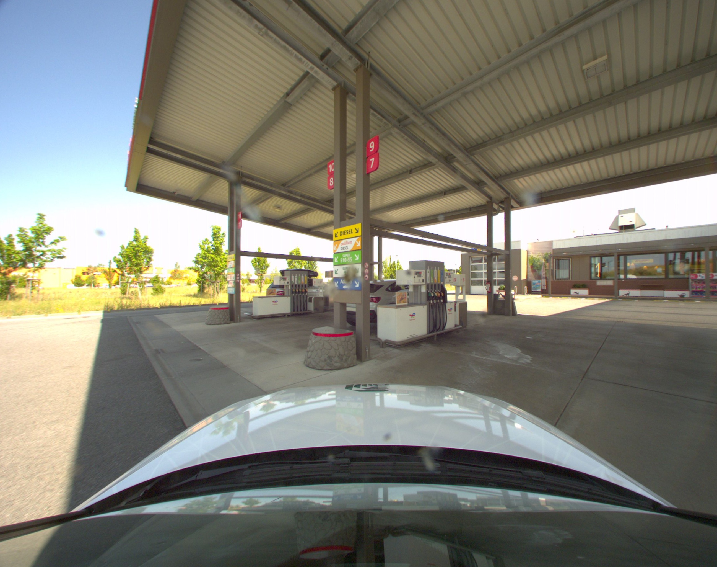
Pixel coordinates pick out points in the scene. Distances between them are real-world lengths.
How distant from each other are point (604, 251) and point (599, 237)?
2.04 m

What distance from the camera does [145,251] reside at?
20.8 metres

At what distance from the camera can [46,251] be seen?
721 inches

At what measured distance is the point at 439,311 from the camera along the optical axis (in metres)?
7.02

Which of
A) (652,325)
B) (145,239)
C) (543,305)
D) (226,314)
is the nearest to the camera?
(652,325)

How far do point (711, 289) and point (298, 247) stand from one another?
30.8 meters

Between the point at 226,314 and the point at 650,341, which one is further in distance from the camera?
the point at 226,314

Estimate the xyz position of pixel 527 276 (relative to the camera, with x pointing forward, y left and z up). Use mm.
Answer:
(22566, -13748, 410)

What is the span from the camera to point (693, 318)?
9301mm

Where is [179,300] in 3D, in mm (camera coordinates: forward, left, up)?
(21006, 14399, -1442)

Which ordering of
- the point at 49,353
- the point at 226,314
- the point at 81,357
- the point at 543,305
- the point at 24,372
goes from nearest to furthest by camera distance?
the point at 24,372 < the point at 81,357 < the point at 49,353 < the point at 226,314 < the point at 543,305

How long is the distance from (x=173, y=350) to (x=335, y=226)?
475 centimetres

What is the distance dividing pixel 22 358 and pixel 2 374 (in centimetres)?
137

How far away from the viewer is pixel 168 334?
8.15 meters

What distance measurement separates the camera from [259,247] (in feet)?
105

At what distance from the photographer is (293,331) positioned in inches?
325

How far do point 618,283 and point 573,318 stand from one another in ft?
40.1

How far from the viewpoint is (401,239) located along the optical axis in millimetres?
7048

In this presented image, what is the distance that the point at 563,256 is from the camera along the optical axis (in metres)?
21.1

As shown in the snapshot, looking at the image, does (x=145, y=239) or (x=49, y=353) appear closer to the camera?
(x=49, y=353)

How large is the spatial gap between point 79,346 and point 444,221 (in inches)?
570

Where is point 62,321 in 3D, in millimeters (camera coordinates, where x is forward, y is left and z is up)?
(11396, 12805, -1668)
